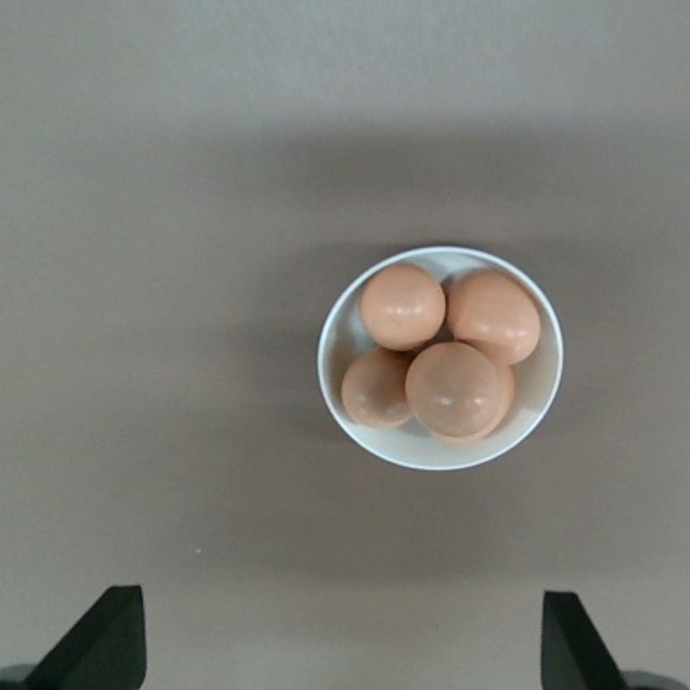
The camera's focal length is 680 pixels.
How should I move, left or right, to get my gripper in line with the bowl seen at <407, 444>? Right for the bowl seen at <407, 444>.
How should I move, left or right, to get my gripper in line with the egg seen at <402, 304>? Right for the egg seen at <402, 304>.
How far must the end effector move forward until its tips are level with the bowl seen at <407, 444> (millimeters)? Close to 196 millimeters.
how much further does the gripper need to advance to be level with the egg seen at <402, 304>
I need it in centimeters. About 15.9 centimeters.
